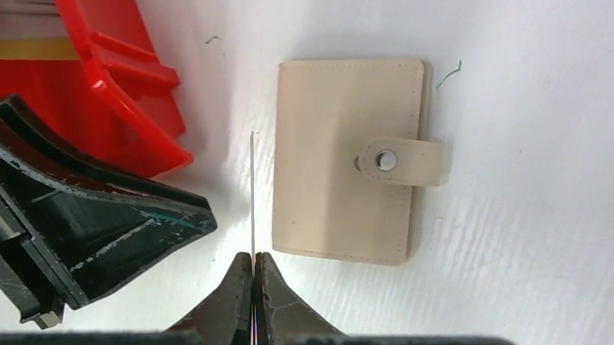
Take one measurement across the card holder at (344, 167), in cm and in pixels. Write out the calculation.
Physical size ≈ 10.4 cm
Edge pixels: (356, 261), (367, 59)
Apparent size = √((367 − 356)² + (261 − 59)²) = 202 px
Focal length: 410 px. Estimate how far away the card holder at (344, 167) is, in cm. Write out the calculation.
Depth = focal length × physical size / apparent size = 410 × 10.4 / 202 = 21.1 cm
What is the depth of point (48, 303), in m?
0.193
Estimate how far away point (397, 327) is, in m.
0.226
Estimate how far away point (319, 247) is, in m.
0.220
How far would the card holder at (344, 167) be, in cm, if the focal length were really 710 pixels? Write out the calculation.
Depth = focal length × physical size / apparent size = 710 × 10.4 / 202 = 36.6 cm
